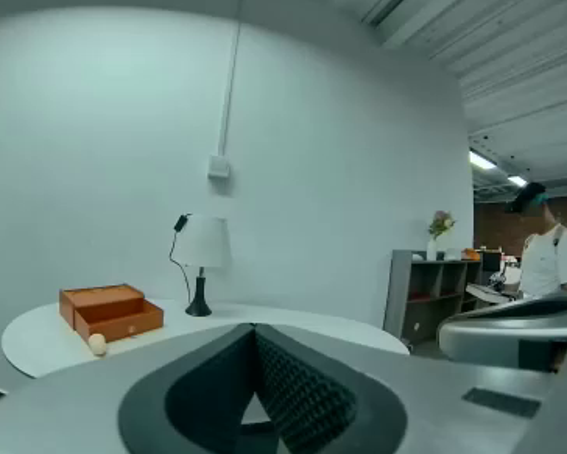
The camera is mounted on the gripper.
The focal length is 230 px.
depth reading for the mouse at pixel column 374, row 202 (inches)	not visible
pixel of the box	column 111, row 312
